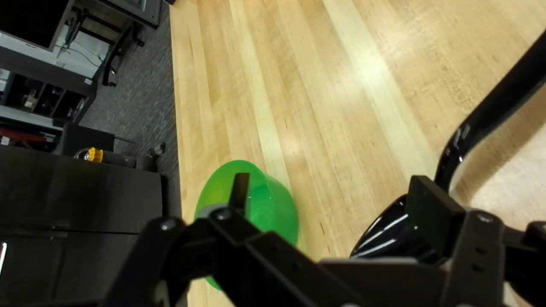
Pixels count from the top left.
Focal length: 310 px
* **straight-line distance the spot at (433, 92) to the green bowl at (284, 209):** 0.153m
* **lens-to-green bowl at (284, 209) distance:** 0.280m
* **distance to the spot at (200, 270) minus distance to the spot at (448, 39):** -0.123m
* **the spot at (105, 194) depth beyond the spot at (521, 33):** 2.078m
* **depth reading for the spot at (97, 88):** 4.919m
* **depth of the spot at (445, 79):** 0.231m
